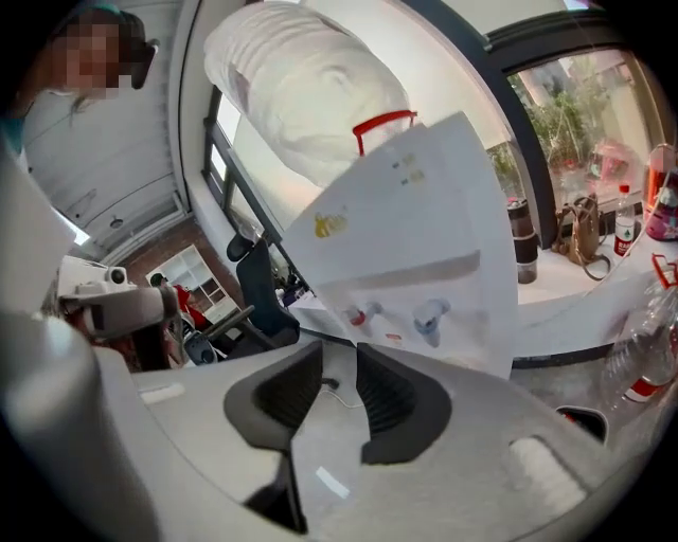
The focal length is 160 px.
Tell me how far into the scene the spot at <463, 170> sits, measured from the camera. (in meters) 0.077
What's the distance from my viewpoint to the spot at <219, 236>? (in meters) 1.845
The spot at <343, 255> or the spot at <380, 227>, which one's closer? spot at <380, 227>
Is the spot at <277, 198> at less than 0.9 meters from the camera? No.
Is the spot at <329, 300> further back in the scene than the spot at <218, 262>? No.
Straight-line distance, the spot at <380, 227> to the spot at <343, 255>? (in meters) 0.063
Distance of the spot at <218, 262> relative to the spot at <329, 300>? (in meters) 2.990
